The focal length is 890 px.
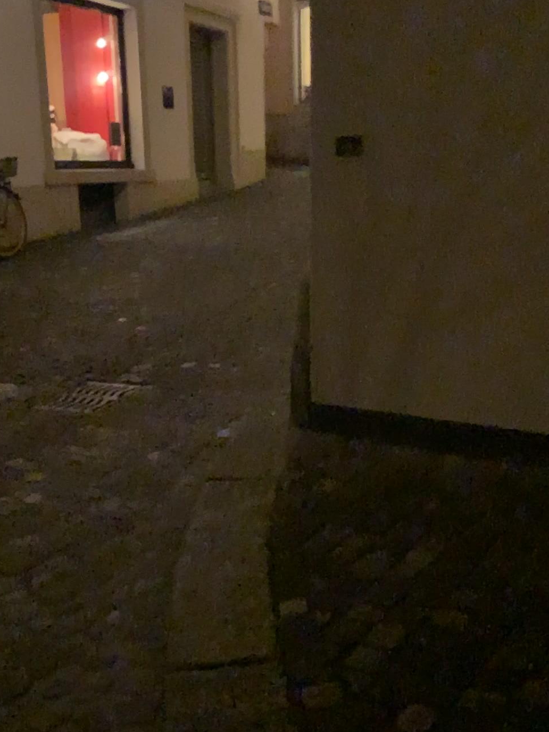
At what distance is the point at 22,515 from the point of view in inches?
125

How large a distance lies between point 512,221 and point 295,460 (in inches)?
46.9

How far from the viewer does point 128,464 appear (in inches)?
142

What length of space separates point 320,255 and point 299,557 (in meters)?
1.41

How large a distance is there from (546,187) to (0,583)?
223cm

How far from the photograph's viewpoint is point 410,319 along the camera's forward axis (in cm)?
350

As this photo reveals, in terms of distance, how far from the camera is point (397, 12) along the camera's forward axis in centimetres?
329

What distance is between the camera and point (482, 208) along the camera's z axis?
326 cm

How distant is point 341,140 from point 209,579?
1799 millimetres

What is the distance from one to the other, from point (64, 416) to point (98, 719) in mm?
2376

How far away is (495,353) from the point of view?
3.34m

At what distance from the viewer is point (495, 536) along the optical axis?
2733 mm

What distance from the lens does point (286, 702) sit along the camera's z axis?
1976 millimetres

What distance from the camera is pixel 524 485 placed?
308cm

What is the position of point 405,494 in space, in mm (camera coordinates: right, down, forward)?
(448, 437, 3080)

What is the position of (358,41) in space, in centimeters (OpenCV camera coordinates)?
(32, -122, 337)

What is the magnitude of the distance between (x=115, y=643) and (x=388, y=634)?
721mm

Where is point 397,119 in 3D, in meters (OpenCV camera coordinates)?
(0.46, -0.93, 3.37)
